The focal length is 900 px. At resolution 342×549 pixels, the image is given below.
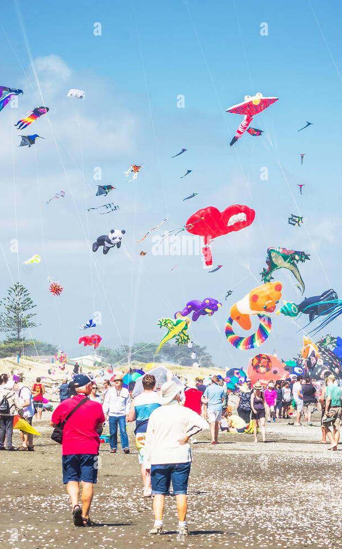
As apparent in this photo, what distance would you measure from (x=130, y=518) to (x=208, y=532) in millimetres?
1521

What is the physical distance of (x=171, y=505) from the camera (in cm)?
1371

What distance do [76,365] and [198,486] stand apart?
51.8m

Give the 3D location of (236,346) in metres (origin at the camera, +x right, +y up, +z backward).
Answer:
(3.90, -4.29, -53.53)

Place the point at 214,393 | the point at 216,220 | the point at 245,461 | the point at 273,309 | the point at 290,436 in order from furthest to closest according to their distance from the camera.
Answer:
the point at 273,309, the point at 216,220, the point at 290,436, the point at 214,393, the point at 245,461

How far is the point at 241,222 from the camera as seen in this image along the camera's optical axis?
133 feet

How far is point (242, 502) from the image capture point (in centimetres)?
1361

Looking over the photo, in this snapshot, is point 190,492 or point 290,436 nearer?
point 190,492

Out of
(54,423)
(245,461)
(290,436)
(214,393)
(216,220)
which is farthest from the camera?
(216,220)

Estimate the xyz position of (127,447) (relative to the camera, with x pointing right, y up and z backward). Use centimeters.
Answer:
(-104, -414, -2151)

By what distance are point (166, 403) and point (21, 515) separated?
9.12 feet

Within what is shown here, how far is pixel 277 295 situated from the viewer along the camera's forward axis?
160 feet

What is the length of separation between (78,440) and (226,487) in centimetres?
489

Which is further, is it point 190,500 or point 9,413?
point 9,413

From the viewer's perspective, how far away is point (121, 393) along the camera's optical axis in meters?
19.9

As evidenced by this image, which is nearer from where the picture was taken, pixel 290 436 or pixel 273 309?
pixel 290 436

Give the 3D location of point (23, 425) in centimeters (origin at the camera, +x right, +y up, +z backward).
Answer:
(-346, -353, -2105)

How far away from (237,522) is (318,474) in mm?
6250

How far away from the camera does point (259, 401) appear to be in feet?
82.1

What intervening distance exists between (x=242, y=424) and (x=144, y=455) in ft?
60.1

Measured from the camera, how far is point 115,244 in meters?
44.9

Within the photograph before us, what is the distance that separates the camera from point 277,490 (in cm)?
1499

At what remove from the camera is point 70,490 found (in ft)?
37.2
